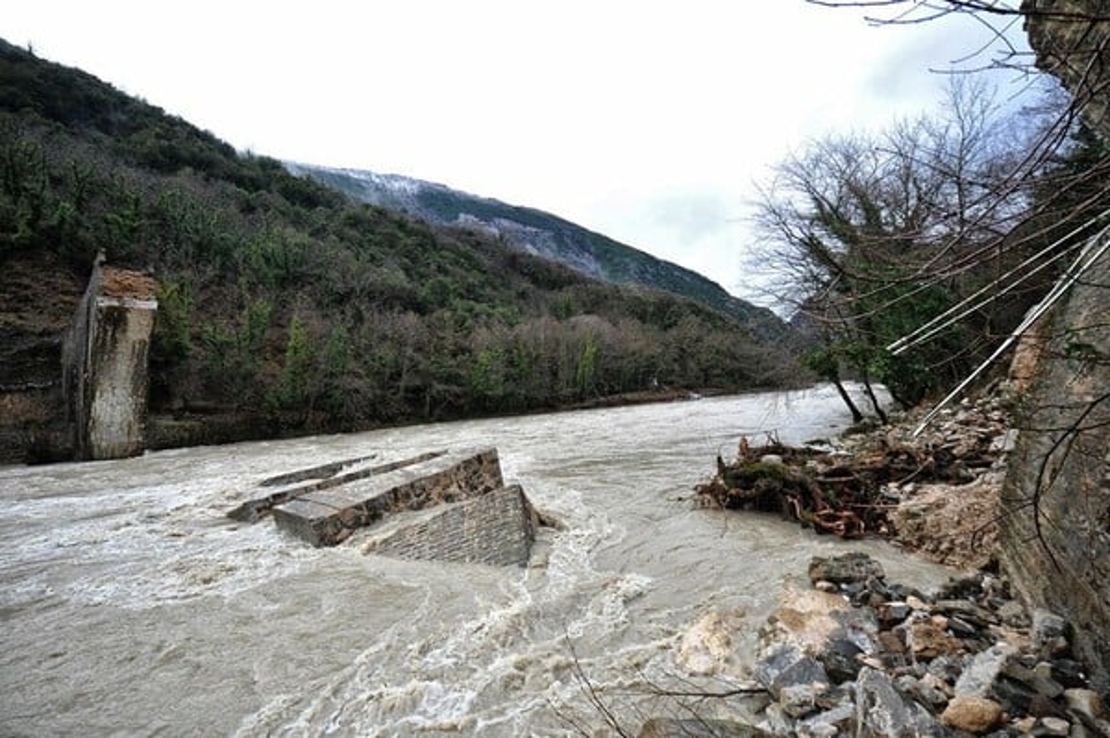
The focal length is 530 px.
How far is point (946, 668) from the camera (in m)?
2.80
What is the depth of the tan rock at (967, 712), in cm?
233.4
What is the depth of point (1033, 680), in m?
2.47
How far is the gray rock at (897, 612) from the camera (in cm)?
357.0
